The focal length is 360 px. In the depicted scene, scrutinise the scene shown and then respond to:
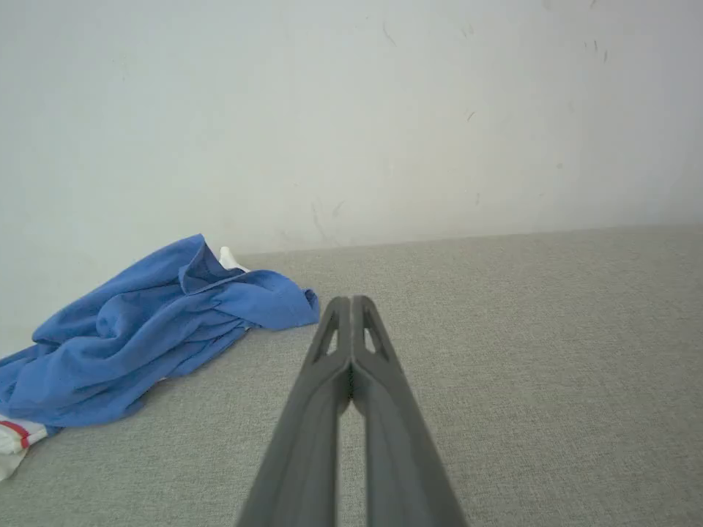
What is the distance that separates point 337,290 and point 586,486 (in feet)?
0.813

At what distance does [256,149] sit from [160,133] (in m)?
0.133

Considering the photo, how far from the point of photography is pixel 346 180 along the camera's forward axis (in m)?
0.557

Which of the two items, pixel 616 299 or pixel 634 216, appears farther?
pixel 634 216

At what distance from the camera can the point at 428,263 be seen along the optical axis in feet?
1.320

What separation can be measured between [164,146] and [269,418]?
17.27 inches

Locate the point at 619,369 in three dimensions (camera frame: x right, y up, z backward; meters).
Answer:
(0.195, -0.078, -0.254)

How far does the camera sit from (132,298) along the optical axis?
11.41 inches

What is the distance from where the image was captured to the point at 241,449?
23.7cm

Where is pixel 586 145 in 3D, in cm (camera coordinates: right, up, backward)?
(36.0, 18.1, -53.0)

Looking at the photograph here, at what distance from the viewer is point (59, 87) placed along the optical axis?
47.1 cm

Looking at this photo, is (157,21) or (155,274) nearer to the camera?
(155,274)

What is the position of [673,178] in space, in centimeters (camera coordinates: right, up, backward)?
(53.3, 14.1, -56.1)

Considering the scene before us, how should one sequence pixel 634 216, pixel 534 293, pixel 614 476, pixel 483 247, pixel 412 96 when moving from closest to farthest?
pixel 614 476
pixel 534 293
pixel 483 247
pixel 412 96
pixel 634 216

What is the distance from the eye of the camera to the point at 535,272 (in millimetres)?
367

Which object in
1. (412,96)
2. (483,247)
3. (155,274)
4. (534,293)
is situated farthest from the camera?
(412,96)

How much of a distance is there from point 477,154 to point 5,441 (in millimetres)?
592

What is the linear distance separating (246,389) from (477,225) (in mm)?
468

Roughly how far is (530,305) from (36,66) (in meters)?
0.653

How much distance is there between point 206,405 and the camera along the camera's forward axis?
0.269m

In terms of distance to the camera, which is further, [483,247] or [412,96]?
[412,96]

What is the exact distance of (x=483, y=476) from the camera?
0.207 m

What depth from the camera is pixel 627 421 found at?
22.2 centimetres
